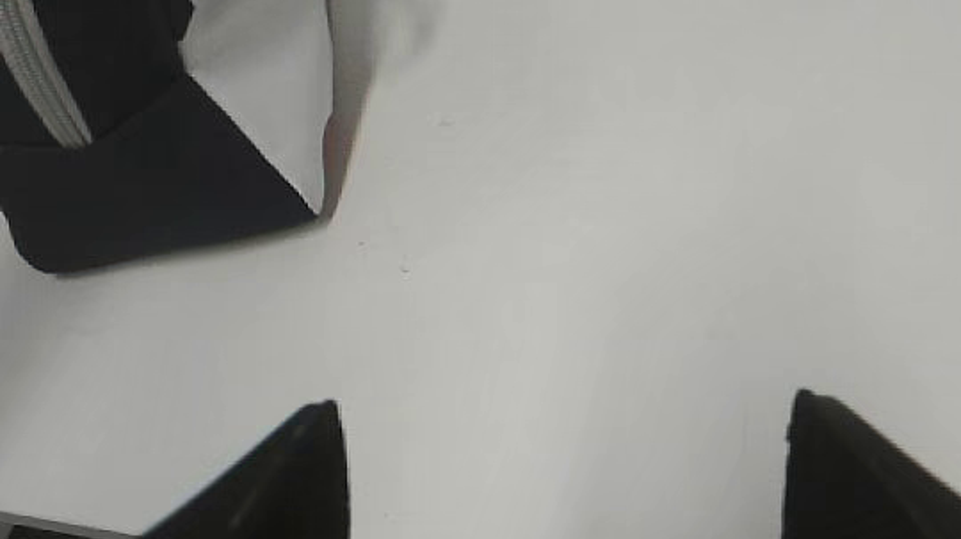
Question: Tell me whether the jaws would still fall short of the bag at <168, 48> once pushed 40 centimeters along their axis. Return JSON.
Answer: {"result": false}

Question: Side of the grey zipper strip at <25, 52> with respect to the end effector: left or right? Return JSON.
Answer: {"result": "left"}

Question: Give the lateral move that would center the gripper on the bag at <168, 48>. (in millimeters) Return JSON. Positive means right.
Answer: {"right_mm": -154}

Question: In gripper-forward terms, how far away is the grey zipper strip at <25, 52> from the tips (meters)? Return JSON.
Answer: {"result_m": 0.216}

